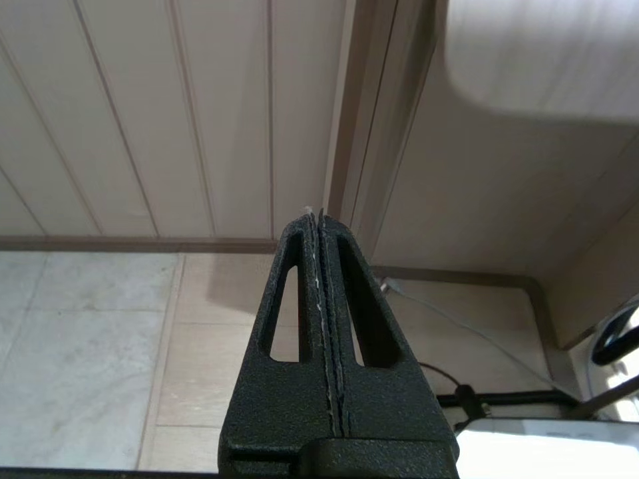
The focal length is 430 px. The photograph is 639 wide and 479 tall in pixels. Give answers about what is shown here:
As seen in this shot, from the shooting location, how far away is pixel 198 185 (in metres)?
0.78

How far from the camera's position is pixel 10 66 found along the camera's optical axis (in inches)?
22.85

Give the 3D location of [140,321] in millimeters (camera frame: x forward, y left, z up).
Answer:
(815, 355, -163)

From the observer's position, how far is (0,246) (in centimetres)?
89.0

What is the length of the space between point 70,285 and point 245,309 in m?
0.38

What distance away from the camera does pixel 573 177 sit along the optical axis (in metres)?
0.72

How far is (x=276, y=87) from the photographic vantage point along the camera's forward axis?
63.0cm

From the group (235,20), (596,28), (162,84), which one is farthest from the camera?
(162,84)

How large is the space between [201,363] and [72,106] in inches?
19.29

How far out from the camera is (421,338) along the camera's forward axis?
85.7 centimetres

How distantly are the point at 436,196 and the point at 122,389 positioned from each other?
651 millimetres

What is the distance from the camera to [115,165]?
2.407ft

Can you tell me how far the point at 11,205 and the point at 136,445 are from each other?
532 mm

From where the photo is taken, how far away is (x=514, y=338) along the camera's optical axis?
0.87 meters

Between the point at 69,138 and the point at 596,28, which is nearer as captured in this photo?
the point at 596,28

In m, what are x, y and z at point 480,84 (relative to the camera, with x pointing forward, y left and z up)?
(0.195, -0.069, 0.067)

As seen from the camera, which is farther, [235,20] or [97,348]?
[97,348]

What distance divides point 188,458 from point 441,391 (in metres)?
0.46

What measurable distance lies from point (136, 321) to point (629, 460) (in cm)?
78.1

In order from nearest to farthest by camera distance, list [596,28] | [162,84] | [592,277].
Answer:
[596,28] → [162,84] → [592,277]

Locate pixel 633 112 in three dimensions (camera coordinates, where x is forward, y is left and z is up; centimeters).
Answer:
(20.4, -13.7, 5.6)

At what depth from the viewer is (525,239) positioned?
852mm

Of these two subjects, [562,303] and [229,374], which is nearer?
[229,374]
